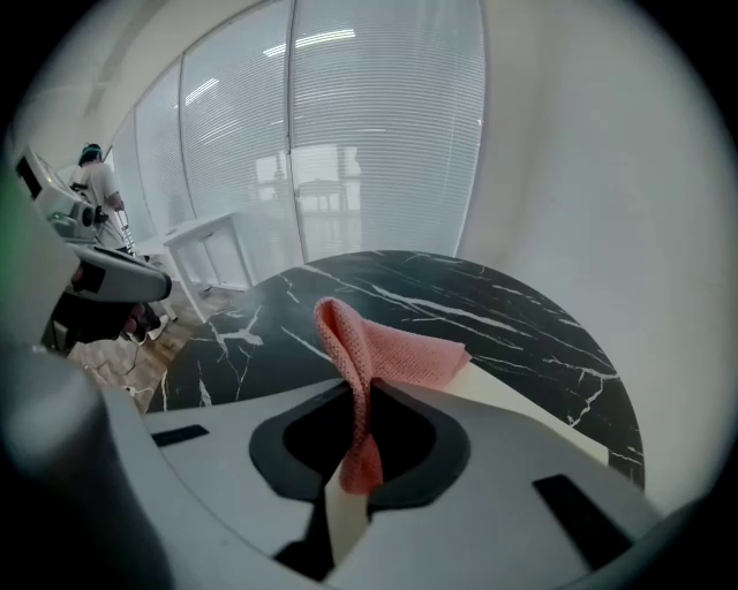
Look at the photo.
Prompt: Estimate the camera's range to the spot at column 332, row 228. Roughly is fine.
Response: 1091 millimetres

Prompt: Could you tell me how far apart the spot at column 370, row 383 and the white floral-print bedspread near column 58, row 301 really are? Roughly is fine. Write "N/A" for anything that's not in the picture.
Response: N/A

Prompt: Find the cloth and give the pixel. Write "N/A" for anything that's not in the picture.
Response: column 398, row 352

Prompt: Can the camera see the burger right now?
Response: no

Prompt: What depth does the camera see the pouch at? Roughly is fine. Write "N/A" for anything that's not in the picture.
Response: N/A

